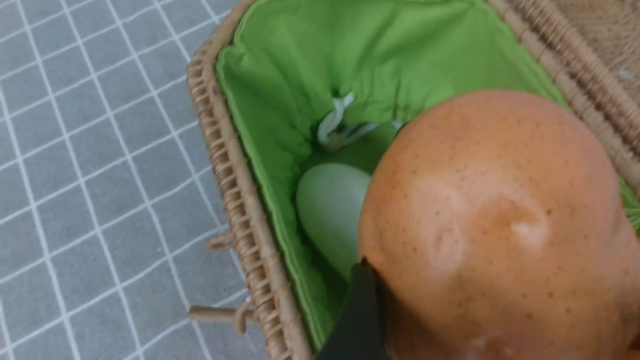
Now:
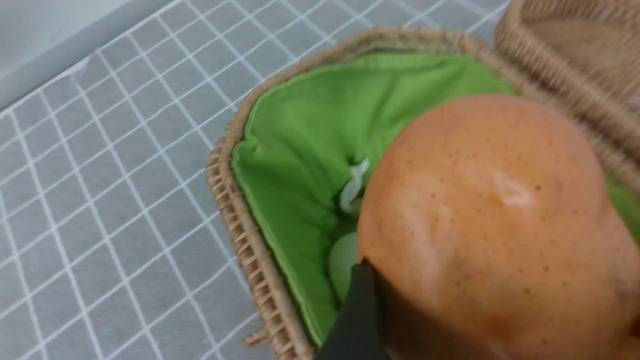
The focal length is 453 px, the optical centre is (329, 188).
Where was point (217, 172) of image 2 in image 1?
[199, 74]
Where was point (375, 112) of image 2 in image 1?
[369, 44]
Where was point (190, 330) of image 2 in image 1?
[145, 238]
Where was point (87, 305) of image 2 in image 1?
[36, 199]
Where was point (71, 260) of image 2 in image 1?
[23, 152]
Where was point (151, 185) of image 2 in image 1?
[119, 89]
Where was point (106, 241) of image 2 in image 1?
[64, 138]
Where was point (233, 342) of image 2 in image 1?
[187, 253]
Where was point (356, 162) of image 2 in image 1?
[340, 94]
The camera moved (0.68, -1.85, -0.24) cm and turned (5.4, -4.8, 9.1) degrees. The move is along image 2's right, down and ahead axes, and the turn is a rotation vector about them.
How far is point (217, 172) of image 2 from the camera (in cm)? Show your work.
Match in image 1: (199, 74)
Lens distortion: small
With the camera's turn undone = (199, 74) rotated by (-5.4, 4.8, -9.1) degrees = (229, 138)
Shift in y = 138 − 172 = -34 px
Pixels from centre = 138 − 188 = -50 px
Depth = (focal length × move down − pixels from centre × move ahead) ÷ shift = (453 × (-1.85) − (-50) × (-0.24)) ÷ (-34) = (-838.05 − 12) ÷ (-34) = -850.05 ÷ (-34) = 25.0 cm
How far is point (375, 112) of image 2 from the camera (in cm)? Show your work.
Match in image 1: (369, 44)
Lens distortion: small
With the camera's turn undone = (369, 44) rotated by (-5.4, 4.8, -9.1) degrees = (386, 81)
Shift in y = 81 − 112 = -31 px
Pixels from centre = 81 − 188 = -107 px
Depth = (focal length × move down − pixels from centre × move ahead) ÷ shift = (453 × (-1.85) − (-107) × (-0.24)) ÷ (-31) = (-838.05 − 25.68) ÷ (-31) = -863.73 ÷ (-31) = 27.9 cm
